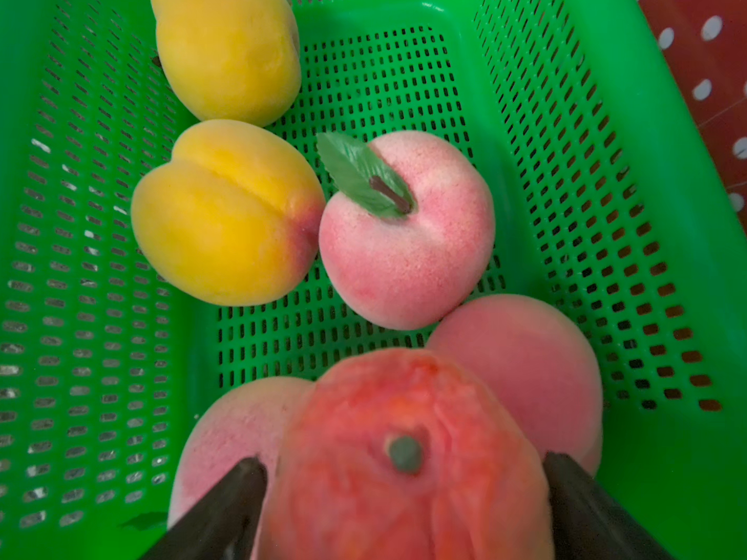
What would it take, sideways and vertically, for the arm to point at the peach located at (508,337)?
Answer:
right by 3.7 centimeters and up by 1.2 centimeters
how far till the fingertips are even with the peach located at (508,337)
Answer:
4.1 centimeters
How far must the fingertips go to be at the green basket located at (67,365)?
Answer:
14.2 centimeters
